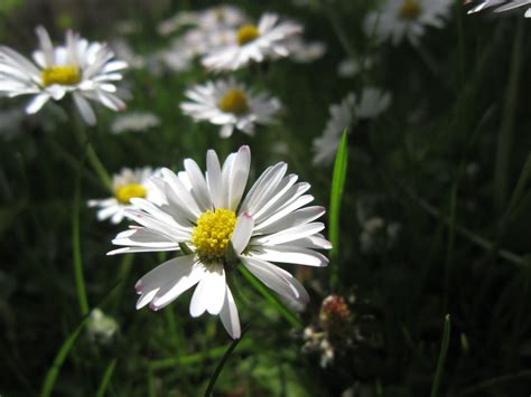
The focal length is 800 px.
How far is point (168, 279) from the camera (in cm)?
9.1
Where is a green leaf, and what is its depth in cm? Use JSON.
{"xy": [336, 206], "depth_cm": 10.3}
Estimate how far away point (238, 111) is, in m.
0.139
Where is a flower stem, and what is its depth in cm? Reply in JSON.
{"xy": [91, 151], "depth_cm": 13.4}
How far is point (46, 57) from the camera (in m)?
0.126
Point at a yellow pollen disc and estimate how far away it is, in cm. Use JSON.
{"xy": [213, 233], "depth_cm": 9.6}
